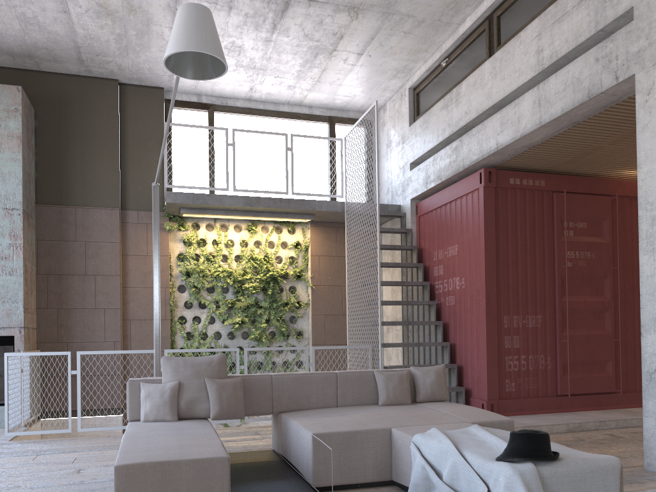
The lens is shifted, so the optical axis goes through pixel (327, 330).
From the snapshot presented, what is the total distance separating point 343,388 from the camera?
5.29 meters

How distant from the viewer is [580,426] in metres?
6.42

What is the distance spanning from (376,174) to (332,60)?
2046 mm

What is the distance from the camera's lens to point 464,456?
317 centimetres

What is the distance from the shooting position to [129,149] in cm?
874

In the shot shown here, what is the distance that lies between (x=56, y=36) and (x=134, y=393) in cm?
546

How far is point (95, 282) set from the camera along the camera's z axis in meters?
8.44

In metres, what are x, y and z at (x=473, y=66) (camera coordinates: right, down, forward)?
(1.85, -3.37, 7.17)

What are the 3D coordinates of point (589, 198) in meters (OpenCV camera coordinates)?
(3.46, -1.74, 7.42)

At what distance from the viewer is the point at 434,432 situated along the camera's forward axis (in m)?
3.67

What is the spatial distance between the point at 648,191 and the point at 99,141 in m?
7.44

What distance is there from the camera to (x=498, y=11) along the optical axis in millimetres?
6577

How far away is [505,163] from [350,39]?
2.70m

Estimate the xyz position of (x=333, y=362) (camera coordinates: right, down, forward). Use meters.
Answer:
(0.09, 0.55, 9.58)

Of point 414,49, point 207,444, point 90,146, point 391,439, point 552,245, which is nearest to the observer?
point 207,444

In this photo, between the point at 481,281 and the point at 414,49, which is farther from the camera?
the point at 414,49

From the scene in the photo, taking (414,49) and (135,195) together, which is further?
(135,195)

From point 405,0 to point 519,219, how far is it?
297cm

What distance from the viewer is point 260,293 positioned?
9412mm

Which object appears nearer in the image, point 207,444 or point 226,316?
point 207,444

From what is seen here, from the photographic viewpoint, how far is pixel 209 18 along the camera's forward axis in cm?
386

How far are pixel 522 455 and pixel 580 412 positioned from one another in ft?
16.3

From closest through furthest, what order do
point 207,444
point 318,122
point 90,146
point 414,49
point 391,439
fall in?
point 207,444 < point 391,439 < point 414,49 < point 90,146 < point 318,122
